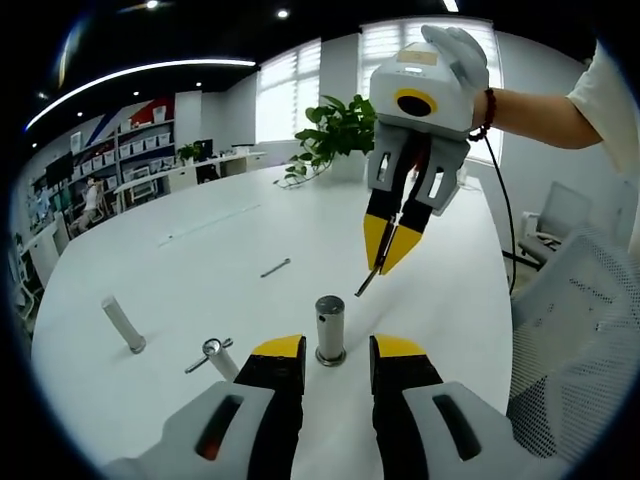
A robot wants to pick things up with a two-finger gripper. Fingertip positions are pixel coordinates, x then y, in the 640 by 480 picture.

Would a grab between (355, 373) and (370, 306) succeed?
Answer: No

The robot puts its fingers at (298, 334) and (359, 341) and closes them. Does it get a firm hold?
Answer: Yes

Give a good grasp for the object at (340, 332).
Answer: [[308, 336], [349, 327]]

